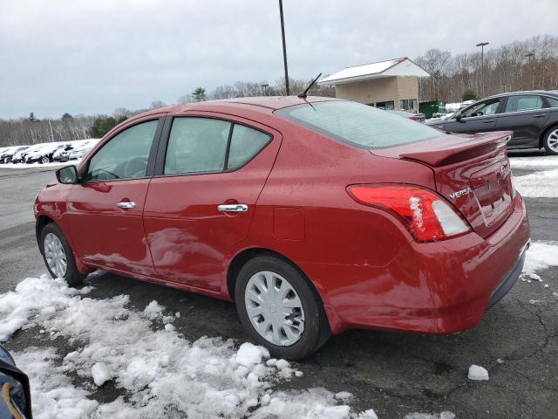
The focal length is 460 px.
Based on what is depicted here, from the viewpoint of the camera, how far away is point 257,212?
276cm

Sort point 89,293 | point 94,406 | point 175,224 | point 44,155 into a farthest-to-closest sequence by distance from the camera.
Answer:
point 44,155, point 89,293, point 175,224, point 94,406

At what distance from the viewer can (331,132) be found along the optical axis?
281 cm

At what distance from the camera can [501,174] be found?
2832 millimetres

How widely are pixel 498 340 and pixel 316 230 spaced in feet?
4.77

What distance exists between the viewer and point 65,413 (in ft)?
8.27

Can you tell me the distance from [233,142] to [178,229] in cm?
74

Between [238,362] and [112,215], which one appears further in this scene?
[112,215]

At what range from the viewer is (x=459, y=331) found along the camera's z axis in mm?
2318

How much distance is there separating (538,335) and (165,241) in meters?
2.61

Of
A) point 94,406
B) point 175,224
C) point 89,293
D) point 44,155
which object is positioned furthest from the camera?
point 44,155

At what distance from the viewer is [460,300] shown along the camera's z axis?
2.25 metres

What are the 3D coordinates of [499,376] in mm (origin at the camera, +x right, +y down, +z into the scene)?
(1221, 926, 2553)

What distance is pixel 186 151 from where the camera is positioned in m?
3.38

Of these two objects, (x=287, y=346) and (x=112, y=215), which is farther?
(x=112, y=215)

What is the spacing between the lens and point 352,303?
98.6 inches

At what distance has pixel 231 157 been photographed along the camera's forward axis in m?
3.06

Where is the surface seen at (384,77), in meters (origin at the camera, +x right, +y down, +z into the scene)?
(9.51, -11.86, 41.34)

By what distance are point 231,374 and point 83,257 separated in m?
2.31

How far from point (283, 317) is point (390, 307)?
2.40 feet

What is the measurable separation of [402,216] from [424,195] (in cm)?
15

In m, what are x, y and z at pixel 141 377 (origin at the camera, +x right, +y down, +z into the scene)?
(-0.85, 1.04, 2.85)
